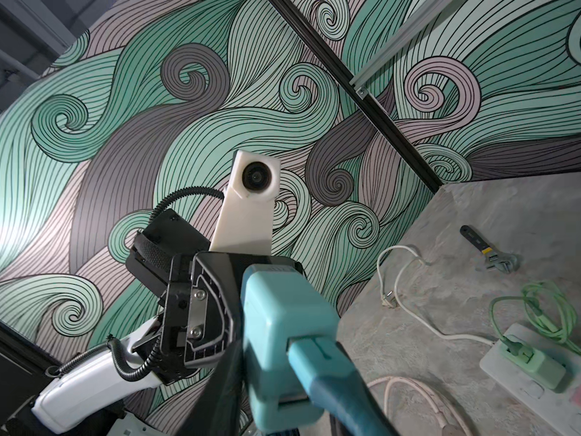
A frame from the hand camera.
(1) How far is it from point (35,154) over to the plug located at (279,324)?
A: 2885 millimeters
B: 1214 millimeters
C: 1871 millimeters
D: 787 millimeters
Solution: D
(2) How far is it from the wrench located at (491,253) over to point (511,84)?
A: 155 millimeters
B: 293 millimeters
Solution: B
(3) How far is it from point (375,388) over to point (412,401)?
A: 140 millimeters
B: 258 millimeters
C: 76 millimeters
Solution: C
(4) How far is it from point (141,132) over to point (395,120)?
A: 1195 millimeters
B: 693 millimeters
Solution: B
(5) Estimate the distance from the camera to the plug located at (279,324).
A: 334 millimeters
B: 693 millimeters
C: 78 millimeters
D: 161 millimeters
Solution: C
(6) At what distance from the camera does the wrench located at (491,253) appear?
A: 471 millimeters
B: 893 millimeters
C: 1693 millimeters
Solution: A
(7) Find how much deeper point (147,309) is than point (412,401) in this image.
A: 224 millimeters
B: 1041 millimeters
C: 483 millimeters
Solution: A
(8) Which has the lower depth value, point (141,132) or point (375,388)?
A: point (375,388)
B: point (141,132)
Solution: A
